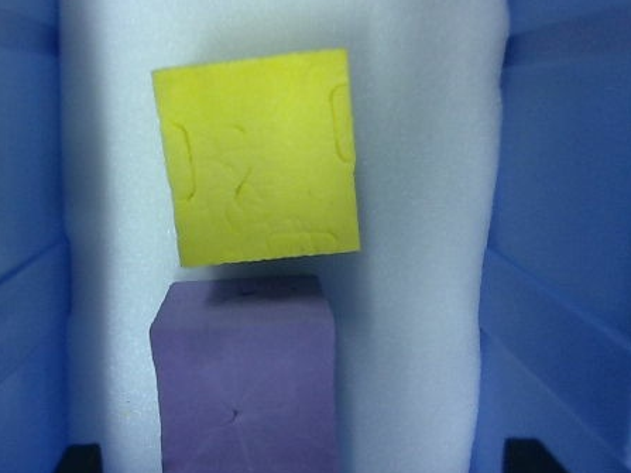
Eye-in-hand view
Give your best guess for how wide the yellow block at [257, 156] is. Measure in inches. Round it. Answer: It's about 2 in across.
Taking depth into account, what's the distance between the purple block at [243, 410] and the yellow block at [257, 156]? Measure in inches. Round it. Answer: It comes to 3 in.
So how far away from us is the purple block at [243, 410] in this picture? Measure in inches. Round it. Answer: Depth: 8 in.
